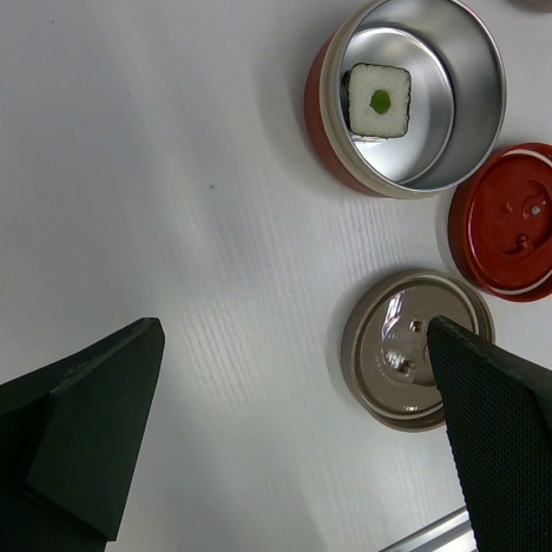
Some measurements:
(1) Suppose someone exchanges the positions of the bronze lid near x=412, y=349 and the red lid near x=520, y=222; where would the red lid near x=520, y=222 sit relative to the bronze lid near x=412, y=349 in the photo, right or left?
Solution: left
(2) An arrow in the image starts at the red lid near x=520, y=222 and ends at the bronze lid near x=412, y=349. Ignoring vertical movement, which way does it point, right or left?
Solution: left
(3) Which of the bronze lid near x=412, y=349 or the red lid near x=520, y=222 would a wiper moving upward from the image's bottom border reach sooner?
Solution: the bronze lid
